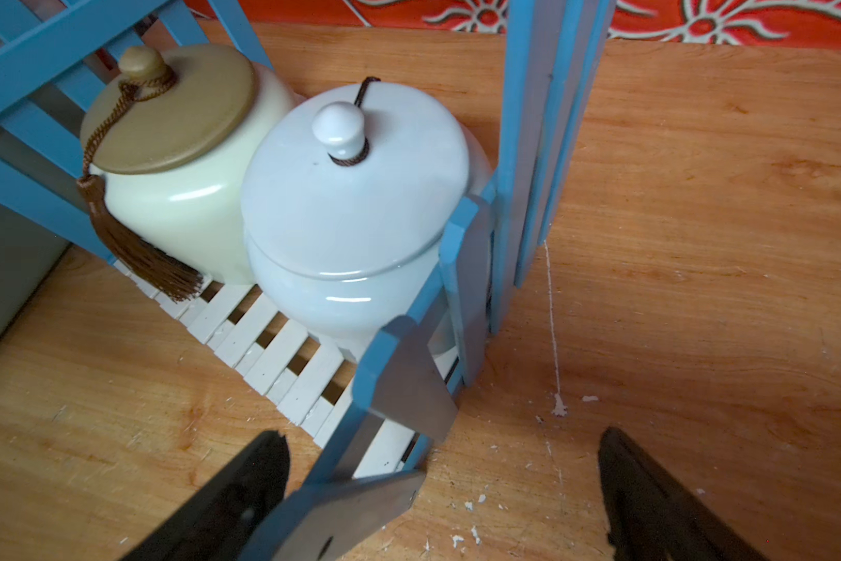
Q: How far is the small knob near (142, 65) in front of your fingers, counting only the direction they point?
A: 5.3 inches
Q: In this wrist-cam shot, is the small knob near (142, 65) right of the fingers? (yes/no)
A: No
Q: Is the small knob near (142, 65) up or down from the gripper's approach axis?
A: Up
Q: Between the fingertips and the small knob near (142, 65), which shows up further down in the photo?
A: The fingertips
